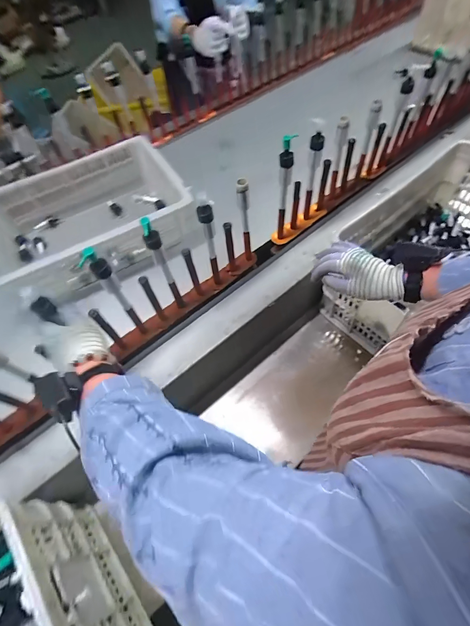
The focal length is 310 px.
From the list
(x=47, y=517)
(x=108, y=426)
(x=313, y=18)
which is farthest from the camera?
(x=313, y=18)

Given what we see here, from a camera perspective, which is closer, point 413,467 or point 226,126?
point 413,467

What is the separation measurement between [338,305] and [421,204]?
41.9 centimetres

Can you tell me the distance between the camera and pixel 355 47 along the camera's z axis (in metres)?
1.302

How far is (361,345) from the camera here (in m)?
0.844

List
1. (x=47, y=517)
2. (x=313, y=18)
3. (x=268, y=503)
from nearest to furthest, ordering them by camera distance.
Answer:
1. (x=268, y=503)
2. (x=47, y=517)
3. (x=313, y=18)

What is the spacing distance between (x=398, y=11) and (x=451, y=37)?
251 mm

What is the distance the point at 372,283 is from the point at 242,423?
44.9 cm

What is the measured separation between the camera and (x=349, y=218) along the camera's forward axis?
33.46 inches

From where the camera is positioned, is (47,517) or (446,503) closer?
(446,503)

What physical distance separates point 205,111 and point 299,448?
1.164 m

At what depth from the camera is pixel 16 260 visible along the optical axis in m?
0.826

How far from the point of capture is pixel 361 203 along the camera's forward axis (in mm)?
865

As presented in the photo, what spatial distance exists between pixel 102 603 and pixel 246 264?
69.9 cm

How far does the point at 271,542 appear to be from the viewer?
0.158m

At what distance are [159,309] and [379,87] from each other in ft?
4.516

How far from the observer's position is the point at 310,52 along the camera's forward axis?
1195mm

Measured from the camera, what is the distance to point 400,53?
50.59 inches

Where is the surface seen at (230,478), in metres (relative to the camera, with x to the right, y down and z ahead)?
(-0.003, 0.114, 0.214)

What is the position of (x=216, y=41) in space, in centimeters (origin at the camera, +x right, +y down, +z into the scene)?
(-5.5, -80.1, 91.6)

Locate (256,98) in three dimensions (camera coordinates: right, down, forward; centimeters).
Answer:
(8.2, -81.2, 117.6)

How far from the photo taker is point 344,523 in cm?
14.0

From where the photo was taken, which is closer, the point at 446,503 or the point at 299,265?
the point at 446,503
